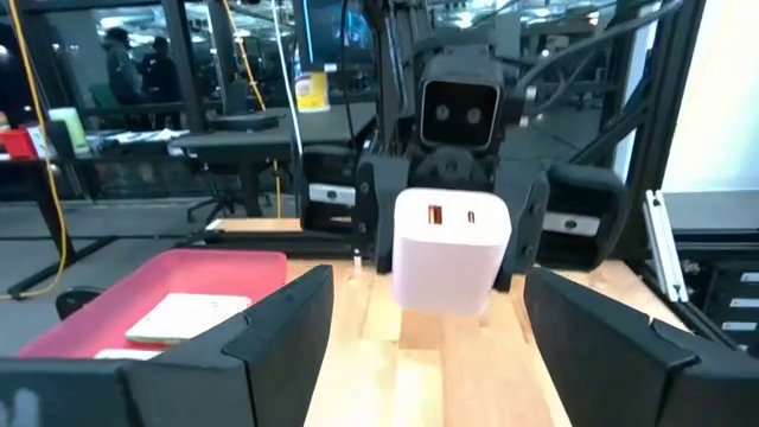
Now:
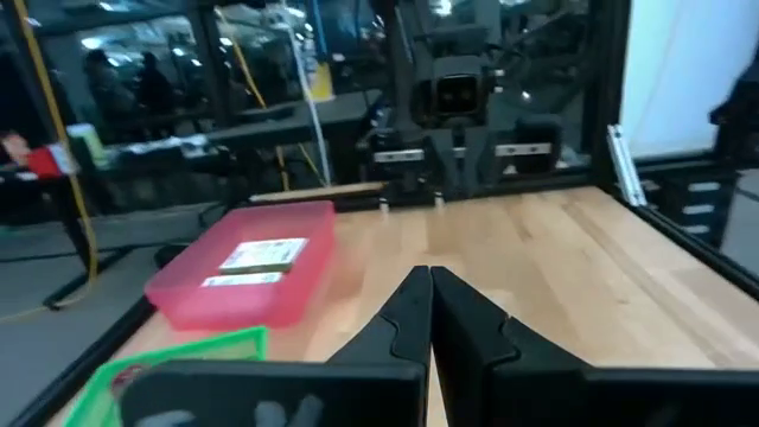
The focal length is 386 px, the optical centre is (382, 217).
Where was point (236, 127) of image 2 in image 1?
[210, 134]
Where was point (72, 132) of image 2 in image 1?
[52, 115]
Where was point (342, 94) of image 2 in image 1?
[338, 105]
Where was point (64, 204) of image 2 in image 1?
[43, 188]
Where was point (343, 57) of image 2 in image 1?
[336, 67]
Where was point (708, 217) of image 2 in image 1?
[756, 314]
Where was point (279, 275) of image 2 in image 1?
hidden
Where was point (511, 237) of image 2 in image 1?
[511, 332]
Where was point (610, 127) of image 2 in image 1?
[648, 193]
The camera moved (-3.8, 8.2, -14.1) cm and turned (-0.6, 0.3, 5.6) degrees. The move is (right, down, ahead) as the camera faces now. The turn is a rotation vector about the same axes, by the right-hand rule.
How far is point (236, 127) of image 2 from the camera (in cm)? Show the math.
Match in image 1: (210, 134)
Lens distortion: small
With the camera's turn undone = (210, 134) rotated by (0.6, -0.3, -5.6) degrees = (200, 147)
Parallax in x = 200 - 236 = -36 px
Pixels from centre = 200 - 382 = -182 px
Depth = (focal length * move right - pixels from centre * move ahead) / parallax = (386 * (-3.8) - (-182) * (-14.1)) / (-36) = (-1466.8 - 2566.2) / (-36) = -4033 / (-36) = 112.0 cm
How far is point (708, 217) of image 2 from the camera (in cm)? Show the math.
Match in image 1: (756, 314)
Lens distortion: small
With the camera's turn undone = (756, 314) rotated by (0.6, -0.3, -5.6) degrees = (759, 273)
Parallax in y = 273 - 217 = 56 px
Pixels from centre = 273 - 217 = 56 px
Depth = (focal length * move down - pixels from centre * move ahead) / parallax = (386 * 8.2 - 56 * (-14.1)) / 56 = (3165.2 - (-789.6)) / 56 = 3954.8 / 56 = 70.6 cm
